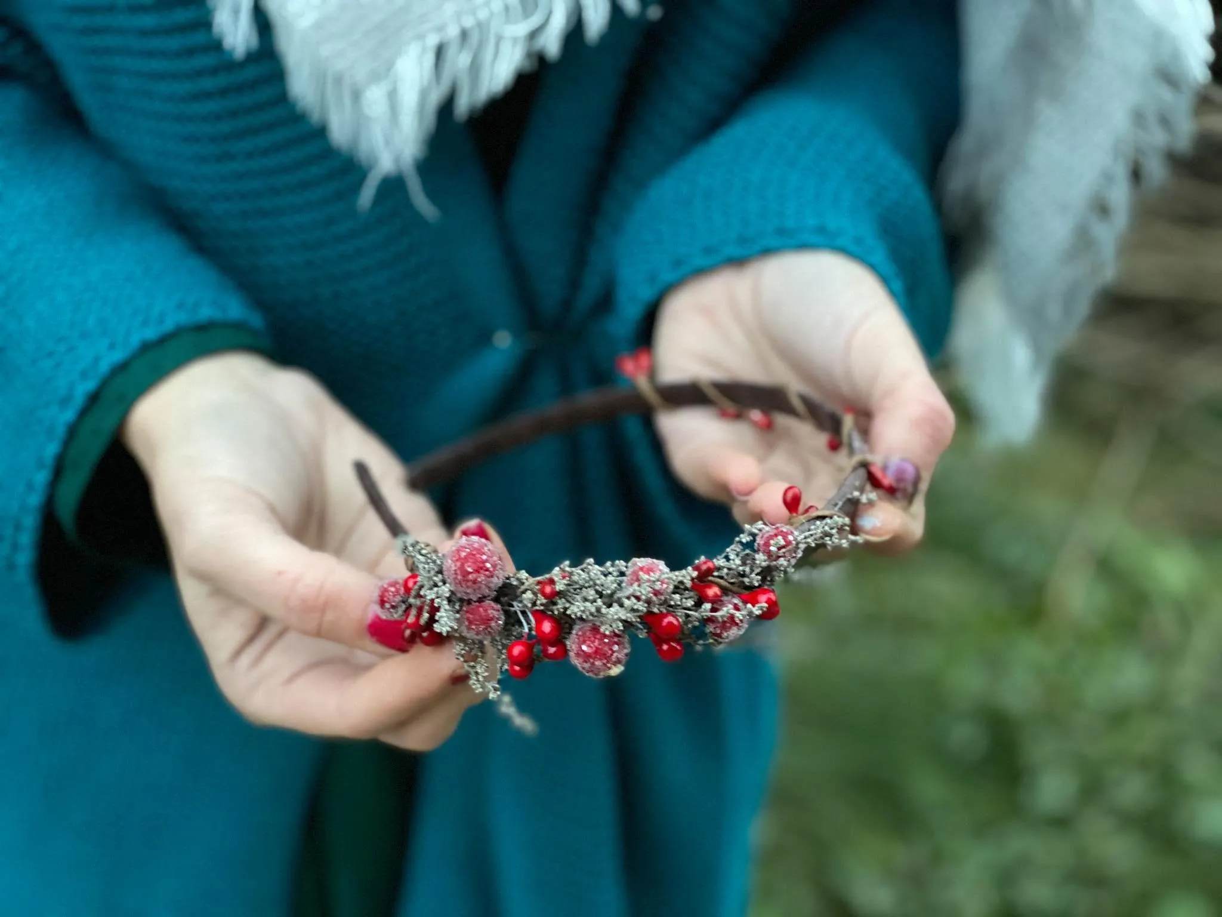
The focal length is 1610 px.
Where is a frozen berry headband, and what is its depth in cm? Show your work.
Position in the image: (615, 588)
Edges: (370, 627), (913, 466)
Size in pixels = sqrt((913 - 370)^2 + (627 - 466)^2) = 566 px
Real size: about 14.5 cm
Depth = focal length * real size / size in pixels = 1610 * 14.5 / 566 = 41.2 cm
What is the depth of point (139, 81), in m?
0.482
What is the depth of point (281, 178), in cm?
50.4
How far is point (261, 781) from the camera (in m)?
0.530
